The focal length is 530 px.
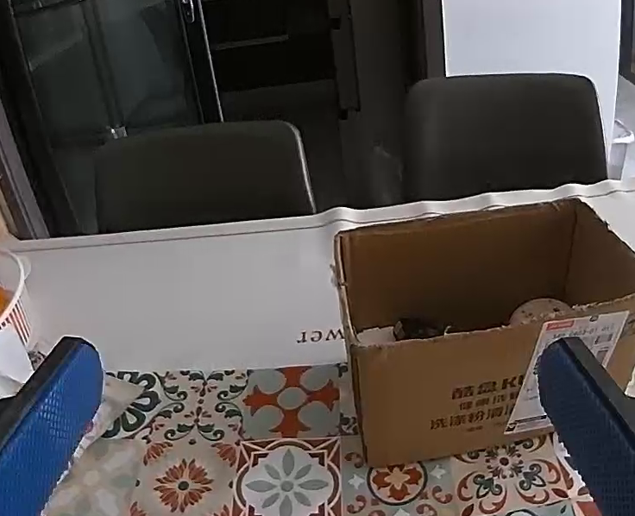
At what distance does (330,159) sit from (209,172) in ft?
5.91

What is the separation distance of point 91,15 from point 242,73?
6.524 feet

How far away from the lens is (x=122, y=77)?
1.62 meters

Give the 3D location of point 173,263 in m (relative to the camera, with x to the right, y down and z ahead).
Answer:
(-0.204, 0.011, 0.737)

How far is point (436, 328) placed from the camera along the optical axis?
49.6 centimetres

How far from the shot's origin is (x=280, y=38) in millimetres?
3269

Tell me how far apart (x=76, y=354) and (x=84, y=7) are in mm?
1739

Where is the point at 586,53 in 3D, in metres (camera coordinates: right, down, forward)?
(0.865, -0.632, 1.447)

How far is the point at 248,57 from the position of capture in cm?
334.0

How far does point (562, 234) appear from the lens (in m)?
0.48

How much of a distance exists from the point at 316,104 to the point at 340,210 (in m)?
2.58

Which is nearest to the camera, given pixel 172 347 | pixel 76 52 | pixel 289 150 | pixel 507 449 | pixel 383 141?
pixel 507 449

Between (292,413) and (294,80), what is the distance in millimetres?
3238

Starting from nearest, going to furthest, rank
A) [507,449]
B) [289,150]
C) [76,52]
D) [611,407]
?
1. [611,407]
2. [507,449]
3. [289,150]
4. [76,52]

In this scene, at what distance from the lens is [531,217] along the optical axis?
1.529 feet

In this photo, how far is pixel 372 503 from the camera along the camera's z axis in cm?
41.2

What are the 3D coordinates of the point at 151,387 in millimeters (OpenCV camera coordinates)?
(-179, 144, 547)

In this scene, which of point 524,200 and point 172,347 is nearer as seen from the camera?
point 172,347

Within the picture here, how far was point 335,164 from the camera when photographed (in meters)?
2.54

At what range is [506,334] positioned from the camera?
345mm

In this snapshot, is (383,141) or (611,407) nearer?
(611,407)

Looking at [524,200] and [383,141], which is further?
[383,141]

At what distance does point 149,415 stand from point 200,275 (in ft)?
0.78
